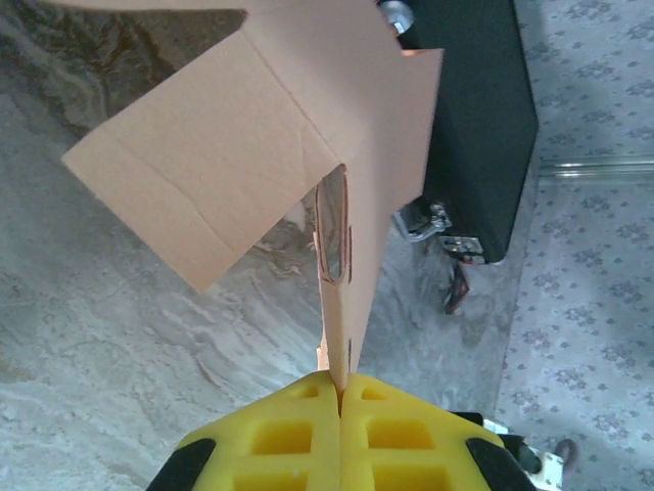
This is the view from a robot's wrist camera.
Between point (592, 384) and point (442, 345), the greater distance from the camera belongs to point (592, 384).
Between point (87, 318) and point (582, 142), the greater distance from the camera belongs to point (582, 142).
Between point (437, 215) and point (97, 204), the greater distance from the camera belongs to point (437, 215).
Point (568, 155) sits eight hundred twenty-two millimetres from the camera.
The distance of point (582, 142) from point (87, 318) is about eight hundred seventy-three millimetres.
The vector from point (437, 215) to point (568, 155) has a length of six hundred eighteen millimetres.
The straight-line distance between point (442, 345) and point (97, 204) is four hundred ten millimetres.
